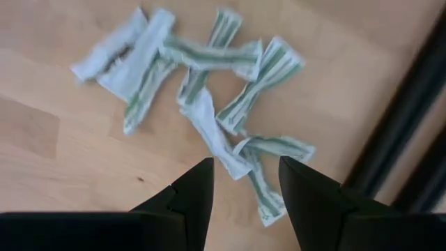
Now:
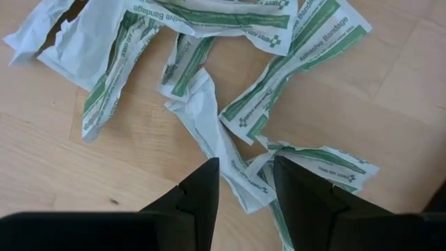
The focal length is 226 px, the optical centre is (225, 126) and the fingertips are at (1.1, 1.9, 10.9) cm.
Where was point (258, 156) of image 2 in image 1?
[240, 142]
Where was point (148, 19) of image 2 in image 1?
[170, 58]
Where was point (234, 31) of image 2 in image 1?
[224, 65]
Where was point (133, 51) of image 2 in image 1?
[159, 76]
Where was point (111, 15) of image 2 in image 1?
[146, 54]
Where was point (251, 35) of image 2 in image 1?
[234, 67]
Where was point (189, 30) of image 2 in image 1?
[196, 65]
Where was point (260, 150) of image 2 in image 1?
[241, 138]
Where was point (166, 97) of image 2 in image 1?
[181, 106]
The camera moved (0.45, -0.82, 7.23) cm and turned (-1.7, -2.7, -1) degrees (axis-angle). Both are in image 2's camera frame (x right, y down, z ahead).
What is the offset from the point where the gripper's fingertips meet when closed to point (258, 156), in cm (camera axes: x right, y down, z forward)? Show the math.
Same point in image 1: (240, 142)
Lens distortion: small
Corrected for the turn = (240, 142) rotated by (1.7, 2.7, 1) degrees = (250, 136)
Disparity in y = 136 - 156 = -20 px
Pixels from centre = 136 - 126 = 10 px
Depth = (focal length * move down - pixels from centre * move ahead) / disparity = (226 * (-0.82) - 10 * 7.23) / (-20) = (-185.32 - 72.3) / (-20) = -257.62 / (-20) = 12.9 cm
Right of the camera = (x - centre x) * depth / focal length = (258 - 225) * 12.9 / 226 = 1.9 cm
Down from the camera = (y - centre y) * depth / focal length = (156 - 126) * 12.9 / 226 = 1.7 cm
From the fingertips = (right, down, depth) - fingertips = (1.9, 1.7, 12.9) - (1.1, 1.9, 10.9) = (0.8, -0.2, 2.0) cm
If I closed now, would that point be between the fingertips? no
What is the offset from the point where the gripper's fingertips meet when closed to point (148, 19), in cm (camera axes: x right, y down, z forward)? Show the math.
Same point in image 1: (170, 58)
Lens distortion: small
Corrected for the turn = (170, 58) rotated by (1.7, 2.7, 1) degrees = (182, 50)
Disparity in x = 182 - 148 = 34 px
Pixels from centre = 182 - 225 = -43 px
Depth = (focal length * move right - pixels from centre * move ahead) / disparity = (226 * 0.45 - (-43) * 7.23) / 34 = (101.7 - (-310.89)) / 34 = 412.59 / 34 = 12.1 cm
Right of the camera = (x - centre x) * depth / focal length = (148 - 225) * 12.1 / 226 = -4.1 cm
Down from the camera = (y - centre y) * depth / focal length = (19 - 126) * 12.1 / 226 = -5.7 cm
From the fingertips = (right, down, depth) - fingertips = (-4.1, -5.7, 12.1) - (1.1, 1.9, 10.9) = (-5.2, -7.6, 1.2) cm
If I closed now, would that point be between the fingertips? no
